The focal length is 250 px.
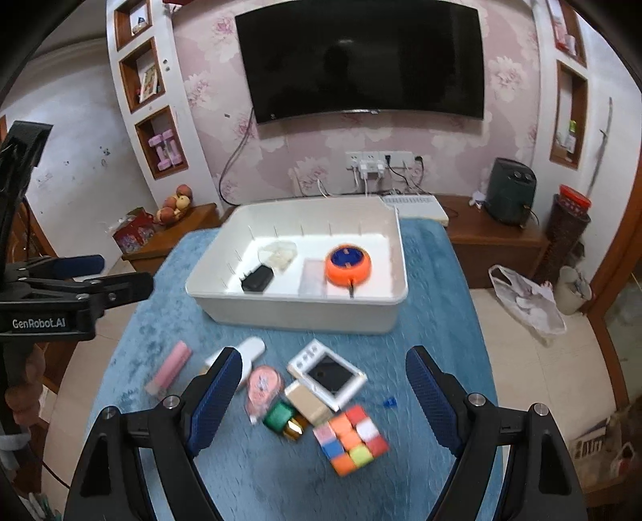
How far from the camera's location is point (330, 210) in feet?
1.500

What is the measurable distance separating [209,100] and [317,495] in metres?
1.449

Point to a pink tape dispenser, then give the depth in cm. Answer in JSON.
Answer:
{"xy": [261, 385], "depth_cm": 28.3}

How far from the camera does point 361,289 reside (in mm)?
391

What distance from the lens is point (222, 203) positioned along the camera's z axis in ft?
4.266

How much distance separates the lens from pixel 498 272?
1012 millimetres

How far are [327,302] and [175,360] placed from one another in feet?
0.820

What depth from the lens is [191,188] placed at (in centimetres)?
115.1

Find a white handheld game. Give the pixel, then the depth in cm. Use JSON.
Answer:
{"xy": [328, 375], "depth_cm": 27.8}

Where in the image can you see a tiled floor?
(562, 361)

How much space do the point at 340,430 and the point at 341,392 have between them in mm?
58

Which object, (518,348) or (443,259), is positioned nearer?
(443,259)

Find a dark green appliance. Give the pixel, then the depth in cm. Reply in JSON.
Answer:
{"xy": [510, 190], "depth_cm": 82.4}

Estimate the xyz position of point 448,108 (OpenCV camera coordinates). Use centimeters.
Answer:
(54.8, -77.3, 79.1)

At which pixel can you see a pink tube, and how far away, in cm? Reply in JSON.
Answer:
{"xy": [169, 369], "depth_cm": 30.2}

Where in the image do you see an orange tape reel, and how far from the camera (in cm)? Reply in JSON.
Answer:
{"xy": [347, 261], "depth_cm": 38.8}

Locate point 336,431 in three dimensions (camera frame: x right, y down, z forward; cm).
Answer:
(1.1, 14.0, 20.3)

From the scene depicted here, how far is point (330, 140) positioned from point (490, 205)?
0.849 m

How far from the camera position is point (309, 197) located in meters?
1.261

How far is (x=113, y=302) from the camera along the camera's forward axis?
0.101m

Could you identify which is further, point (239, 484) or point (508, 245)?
point (508, 245)

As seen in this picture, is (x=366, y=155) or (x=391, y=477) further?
(x=366, y=155)

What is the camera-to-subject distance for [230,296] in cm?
30.5
